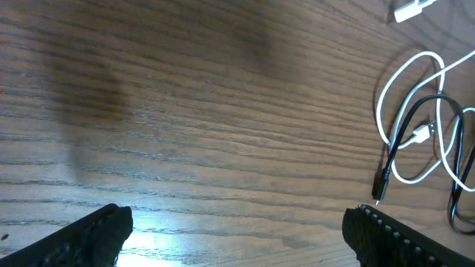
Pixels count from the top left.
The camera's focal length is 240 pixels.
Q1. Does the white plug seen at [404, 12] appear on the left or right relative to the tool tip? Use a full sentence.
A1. For alignment with the white plug seen at [404, 12], the direction of travel is right.

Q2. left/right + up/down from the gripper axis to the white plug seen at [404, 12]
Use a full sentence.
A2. The alignment correction needed for the white plug seen at [404, 12] in gripper coordinates is 138mm to the right and 76mm up.

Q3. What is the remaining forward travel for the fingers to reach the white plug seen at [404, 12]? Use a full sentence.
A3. Moving straight along its axis, the tool tip reaches the level of the white plug seen at [404, 12] after 151mm.

